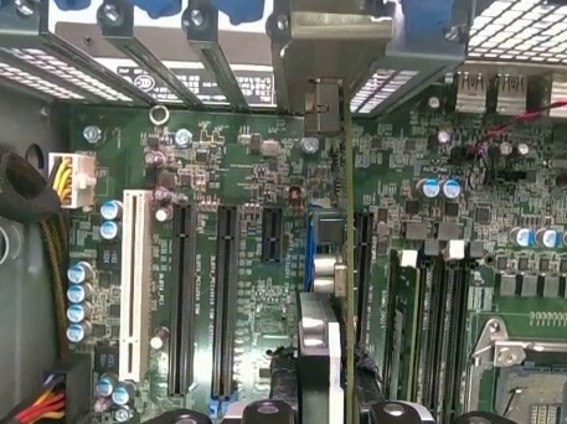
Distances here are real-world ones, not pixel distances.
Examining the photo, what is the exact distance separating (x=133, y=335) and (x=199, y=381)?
3.9cm

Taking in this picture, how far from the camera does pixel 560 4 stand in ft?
0.33

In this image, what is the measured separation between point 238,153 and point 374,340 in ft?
0.36

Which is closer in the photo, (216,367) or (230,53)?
(230,53)

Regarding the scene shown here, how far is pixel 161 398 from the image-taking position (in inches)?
9.15

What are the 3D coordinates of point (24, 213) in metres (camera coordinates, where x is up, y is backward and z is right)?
(-0.001, -0.172, -0.091)

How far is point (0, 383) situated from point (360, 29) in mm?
186

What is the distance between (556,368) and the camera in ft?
0.75

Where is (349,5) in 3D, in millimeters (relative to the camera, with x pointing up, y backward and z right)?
(49, -115, 16)

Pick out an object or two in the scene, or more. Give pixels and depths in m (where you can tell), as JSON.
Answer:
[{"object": "motherboard", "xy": [261, 165], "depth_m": 0.227}, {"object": "gpu", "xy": [320, 348]}]

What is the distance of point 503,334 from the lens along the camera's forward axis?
230 mm

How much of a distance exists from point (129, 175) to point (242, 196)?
5.3 centimetres

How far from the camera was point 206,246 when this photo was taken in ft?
0.75

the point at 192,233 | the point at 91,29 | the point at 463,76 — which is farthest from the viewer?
the point at 192,233

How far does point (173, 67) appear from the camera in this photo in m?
0.15

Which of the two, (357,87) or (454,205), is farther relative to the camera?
(454,205)

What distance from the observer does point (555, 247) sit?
22.8 cm

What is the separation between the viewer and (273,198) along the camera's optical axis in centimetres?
22.8
